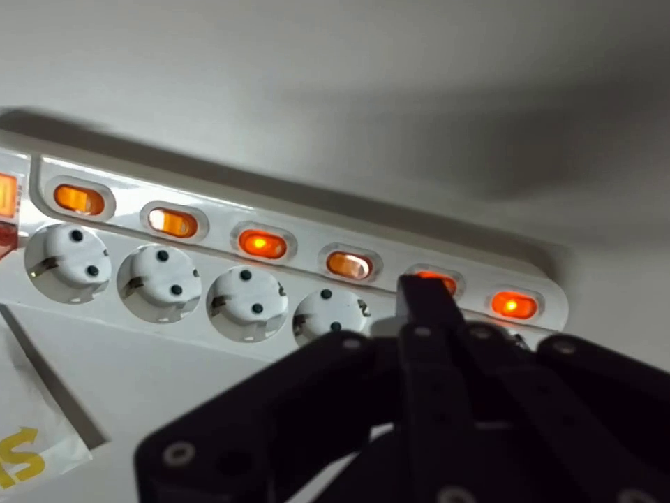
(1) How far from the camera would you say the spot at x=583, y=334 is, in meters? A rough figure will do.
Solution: 0.30
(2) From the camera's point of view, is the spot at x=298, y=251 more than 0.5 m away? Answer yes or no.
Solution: no
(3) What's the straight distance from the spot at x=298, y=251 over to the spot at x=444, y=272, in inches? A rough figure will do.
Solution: 3
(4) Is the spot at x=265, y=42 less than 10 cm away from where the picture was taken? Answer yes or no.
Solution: no
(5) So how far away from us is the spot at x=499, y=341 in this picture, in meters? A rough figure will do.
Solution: 0.13
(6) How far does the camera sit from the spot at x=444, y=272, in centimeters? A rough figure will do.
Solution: 24
